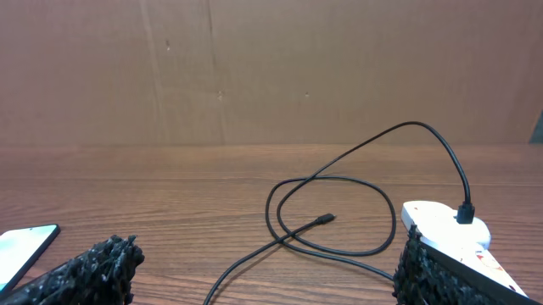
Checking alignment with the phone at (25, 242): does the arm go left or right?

left

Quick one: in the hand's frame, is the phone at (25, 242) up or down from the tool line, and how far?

down 19.3 cm

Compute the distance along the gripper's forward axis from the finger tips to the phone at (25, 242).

20.9 cm

